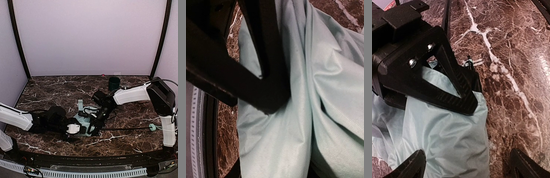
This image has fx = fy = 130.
depth at the fabric at [442, 141]: 9.1 centimetres
dist point [485, 167] to the fabric at [442, 141]: 5.1 centimetres
deeper object, point [526, 85] vs point [458, 69]: point [526, 85]
point [492, 69] depth (from camera): 15.6 centimetres
estimated depth of point [406, 112]: 10.4 centimetres
point [399, 109] camera distance: 14.3 centimetres
